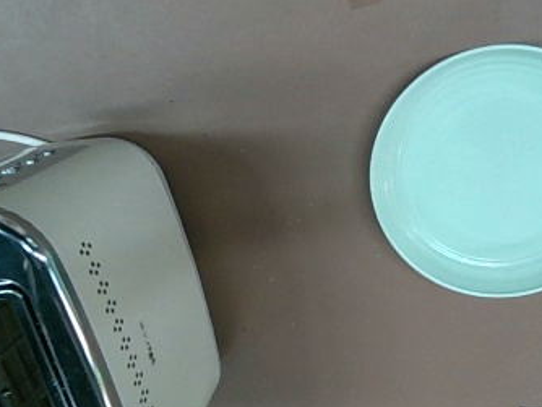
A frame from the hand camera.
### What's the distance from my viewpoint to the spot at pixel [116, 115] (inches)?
Approximately 20.6 inches.

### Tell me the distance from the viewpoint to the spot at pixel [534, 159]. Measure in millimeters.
I'd say 457 millimeters.

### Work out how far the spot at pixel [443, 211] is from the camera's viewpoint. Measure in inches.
It's 19.1 inches away.

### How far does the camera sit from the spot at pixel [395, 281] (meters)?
About 0.523 meters.

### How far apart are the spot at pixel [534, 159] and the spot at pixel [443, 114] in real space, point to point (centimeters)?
Estimated: 7.9 centimeters.

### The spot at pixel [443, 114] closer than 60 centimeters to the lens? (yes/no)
yes

